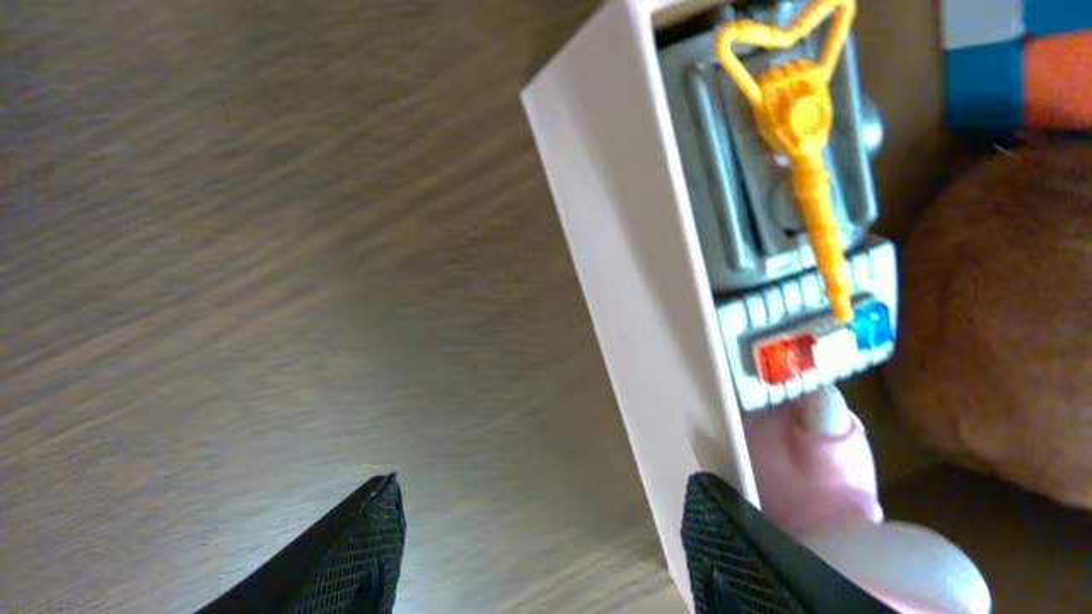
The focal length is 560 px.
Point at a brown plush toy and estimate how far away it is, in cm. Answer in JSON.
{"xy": [1021, 394], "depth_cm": 14.0}
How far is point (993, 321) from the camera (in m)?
0.14
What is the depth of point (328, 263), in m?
0.17
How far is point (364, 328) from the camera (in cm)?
17.4
